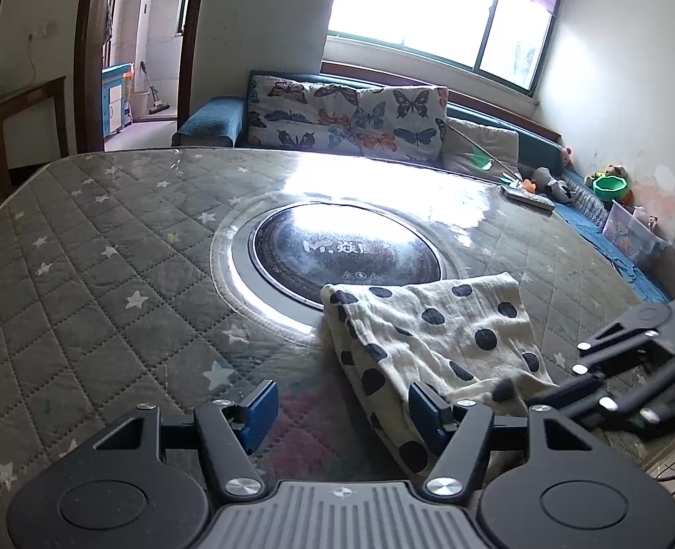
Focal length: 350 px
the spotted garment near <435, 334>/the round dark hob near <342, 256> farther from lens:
round dark hob
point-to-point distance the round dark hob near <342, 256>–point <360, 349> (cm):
17
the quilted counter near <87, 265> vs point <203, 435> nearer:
point <203, 435>
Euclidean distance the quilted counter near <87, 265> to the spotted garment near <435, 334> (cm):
36
